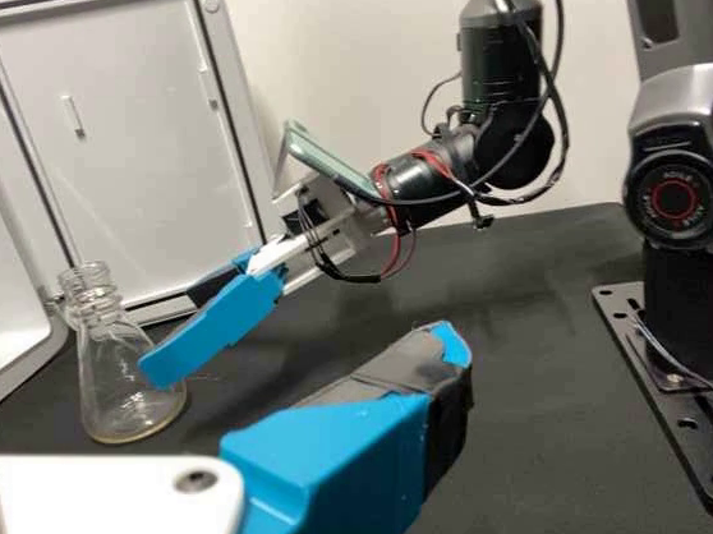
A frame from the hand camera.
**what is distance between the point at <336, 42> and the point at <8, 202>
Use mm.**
414

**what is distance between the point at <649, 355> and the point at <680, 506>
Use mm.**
119

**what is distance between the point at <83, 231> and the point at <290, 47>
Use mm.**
334

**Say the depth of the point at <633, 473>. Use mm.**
307

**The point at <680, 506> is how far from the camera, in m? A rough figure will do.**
0.28

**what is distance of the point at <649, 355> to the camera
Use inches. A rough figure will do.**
15

